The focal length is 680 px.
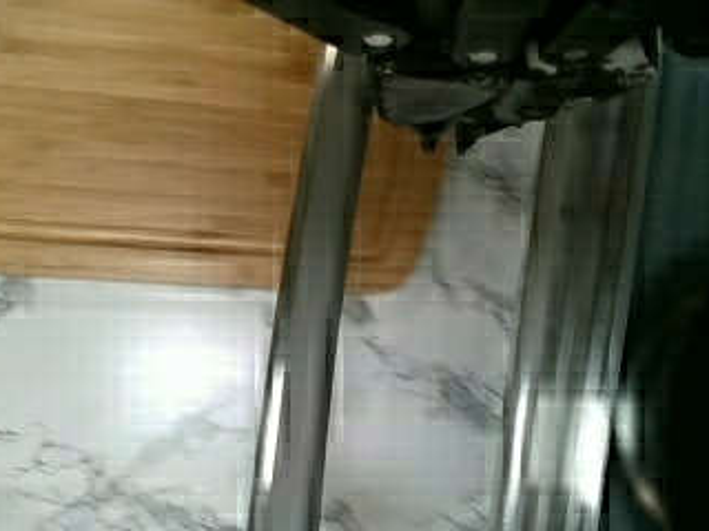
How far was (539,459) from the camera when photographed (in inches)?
12.24

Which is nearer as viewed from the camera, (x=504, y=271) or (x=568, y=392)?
(x=568, y=392)

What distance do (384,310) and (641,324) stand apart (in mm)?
116

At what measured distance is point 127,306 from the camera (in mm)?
318

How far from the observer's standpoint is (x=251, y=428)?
1.064 feet

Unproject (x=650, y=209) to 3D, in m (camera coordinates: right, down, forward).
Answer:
(0.137, -0.026, 0.324)

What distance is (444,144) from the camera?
1.085 feet

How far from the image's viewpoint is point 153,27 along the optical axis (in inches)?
12.25

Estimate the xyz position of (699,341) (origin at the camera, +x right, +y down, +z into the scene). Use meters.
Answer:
(0.135, 0.030, 0.275)

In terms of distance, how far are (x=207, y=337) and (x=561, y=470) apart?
17.2 cm

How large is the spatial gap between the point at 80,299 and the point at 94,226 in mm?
38

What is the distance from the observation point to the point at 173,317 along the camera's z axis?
0.321m

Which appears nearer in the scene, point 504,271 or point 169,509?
point 169,509

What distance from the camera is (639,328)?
30.4 cm

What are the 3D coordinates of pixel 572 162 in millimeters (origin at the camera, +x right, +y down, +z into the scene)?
(103, -49, 327)

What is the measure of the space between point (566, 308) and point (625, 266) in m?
0.032

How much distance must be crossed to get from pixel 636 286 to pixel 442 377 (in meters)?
0.099

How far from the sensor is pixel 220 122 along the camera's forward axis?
1.027 feet

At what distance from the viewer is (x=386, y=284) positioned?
321 millimetres

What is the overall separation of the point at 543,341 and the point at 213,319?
0.507 ft

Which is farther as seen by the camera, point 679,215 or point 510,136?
point 510,136
